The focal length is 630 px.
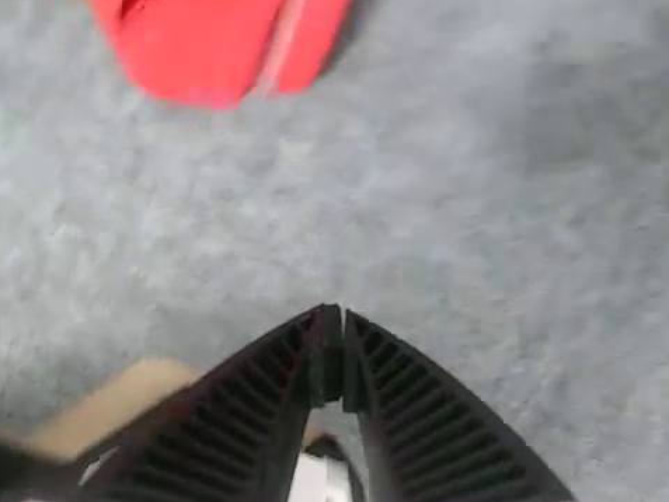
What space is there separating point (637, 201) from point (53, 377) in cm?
20.8

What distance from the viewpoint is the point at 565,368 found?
8.71 inches

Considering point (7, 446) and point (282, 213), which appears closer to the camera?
point (282, 213)

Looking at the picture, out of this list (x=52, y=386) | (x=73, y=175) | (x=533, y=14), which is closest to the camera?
(x=533, y=14)

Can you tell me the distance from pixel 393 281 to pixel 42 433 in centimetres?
14.1

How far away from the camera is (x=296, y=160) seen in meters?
0.199

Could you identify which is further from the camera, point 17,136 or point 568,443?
point 568,443

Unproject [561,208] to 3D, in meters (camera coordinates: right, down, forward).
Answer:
(0.074, -0.014, 0.200)

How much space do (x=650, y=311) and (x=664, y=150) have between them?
5.7cm

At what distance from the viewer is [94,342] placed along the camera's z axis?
227 mm

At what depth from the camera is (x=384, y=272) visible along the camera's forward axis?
0.693ft

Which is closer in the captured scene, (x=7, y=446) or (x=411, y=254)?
(x=411, y=254)

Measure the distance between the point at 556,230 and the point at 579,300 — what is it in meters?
0.028

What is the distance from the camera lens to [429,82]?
0.188 metres

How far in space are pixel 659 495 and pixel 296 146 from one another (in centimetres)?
19.1

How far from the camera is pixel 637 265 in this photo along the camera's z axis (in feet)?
0.675

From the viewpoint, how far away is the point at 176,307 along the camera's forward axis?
220 mm

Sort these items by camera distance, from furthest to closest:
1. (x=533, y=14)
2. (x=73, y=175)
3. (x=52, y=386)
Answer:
(x=52, y=386) → (x=73, y=175) → (x=533, y=14)

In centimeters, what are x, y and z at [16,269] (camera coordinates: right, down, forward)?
(-10.4, 0.6, 21.8)

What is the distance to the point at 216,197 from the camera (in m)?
0.205

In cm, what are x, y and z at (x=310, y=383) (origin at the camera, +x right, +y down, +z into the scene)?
(-0.4, 2.5, 12.0)

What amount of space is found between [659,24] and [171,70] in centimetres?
14.4

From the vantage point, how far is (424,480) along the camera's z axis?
0.087 meters
